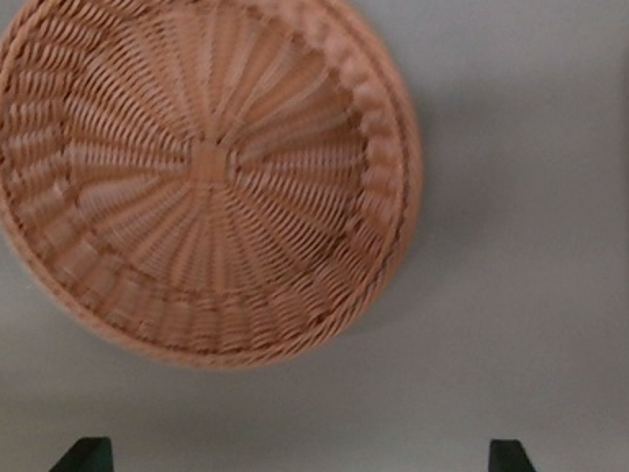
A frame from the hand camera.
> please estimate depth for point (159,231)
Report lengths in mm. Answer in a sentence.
Point (159,231) sits 489 mm from the camera.
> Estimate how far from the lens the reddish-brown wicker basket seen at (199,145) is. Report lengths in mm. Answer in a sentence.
The camera sees the reddish-brown wicker basket seen at (199,145) at a depth of 460 mm.
